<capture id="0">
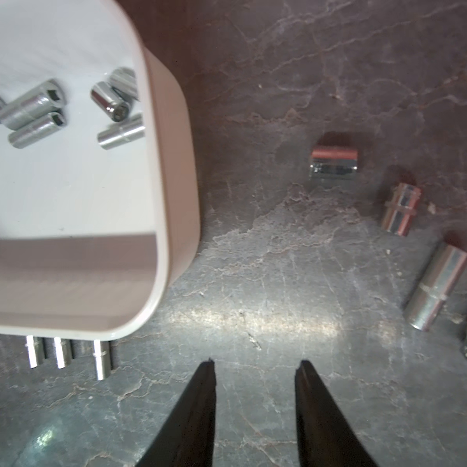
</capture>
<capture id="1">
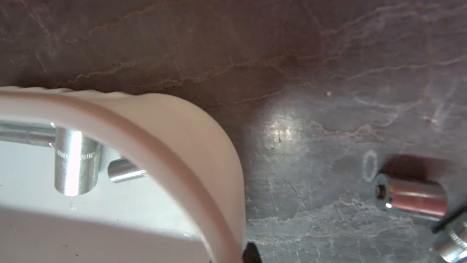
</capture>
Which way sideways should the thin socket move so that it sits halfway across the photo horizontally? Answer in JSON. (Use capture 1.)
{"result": "left"}
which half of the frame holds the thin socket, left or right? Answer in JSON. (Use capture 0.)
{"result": "left"}
